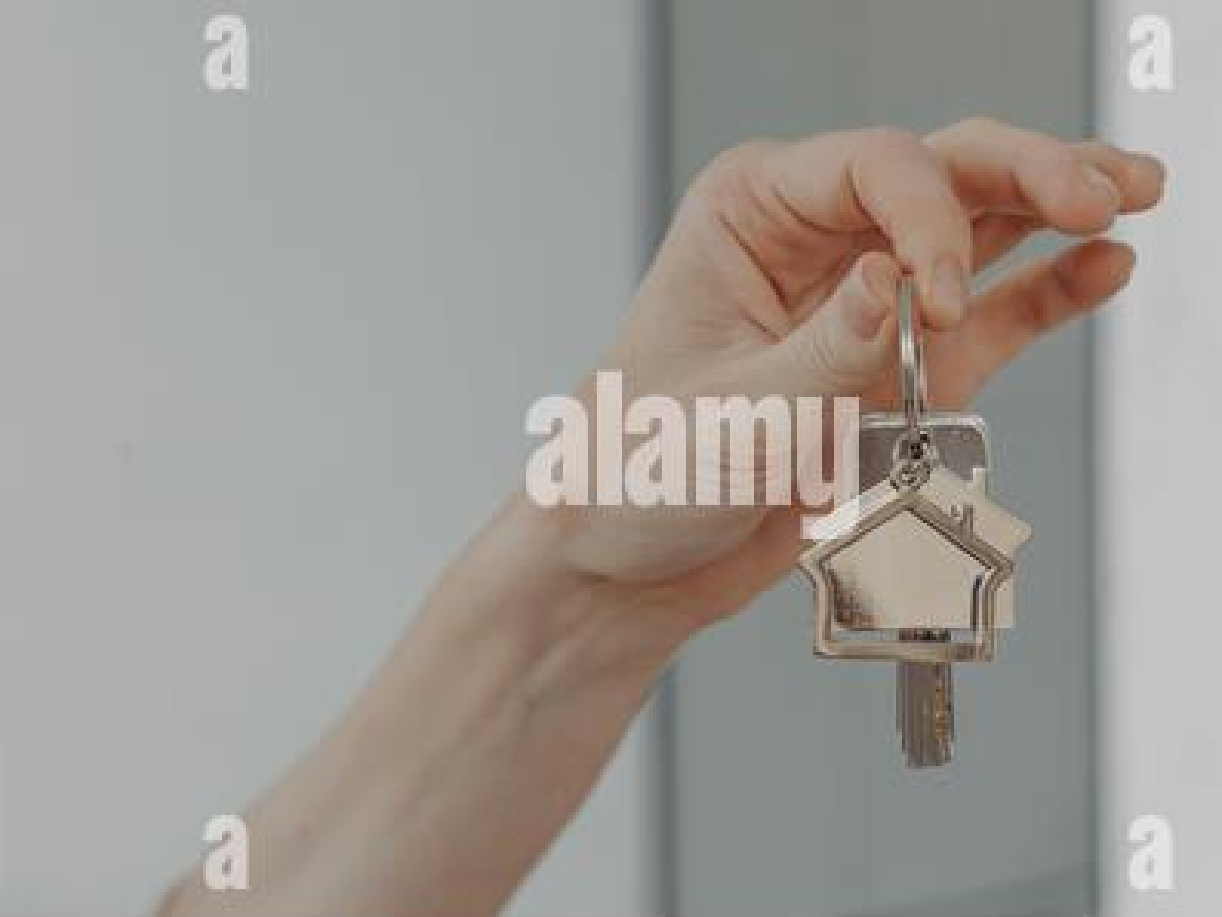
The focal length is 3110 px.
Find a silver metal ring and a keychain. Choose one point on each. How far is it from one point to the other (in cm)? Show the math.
Silver metal ring: at (909, 358), depth: about 62.2 cm
Keychain: at (915, 555), depth: about 63.1 cm
Gap across the image: about 4.0 cm
Depth gap = 63.1 - 62.2 = 0.9 cm
Total distance = sqrt(gap across the image^2 + depth gap^2) = sqrt(4.0^2 + 0.9^2) = 4.1 cm
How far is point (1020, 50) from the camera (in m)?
0.825
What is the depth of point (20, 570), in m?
0.788
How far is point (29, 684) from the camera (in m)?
0.791
